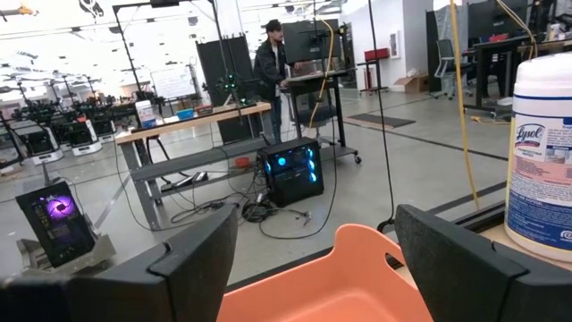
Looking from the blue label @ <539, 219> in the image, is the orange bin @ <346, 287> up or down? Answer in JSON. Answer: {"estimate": "down"}
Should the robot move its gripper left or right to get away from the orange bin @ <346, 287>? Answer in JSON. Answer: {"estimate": "left"}
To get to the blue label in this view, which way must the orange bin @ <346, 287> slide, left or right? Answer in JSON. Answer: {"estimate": "right"}
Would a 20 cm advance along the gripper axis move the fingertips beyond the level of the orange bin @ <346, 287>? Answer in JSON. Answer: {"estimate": true}
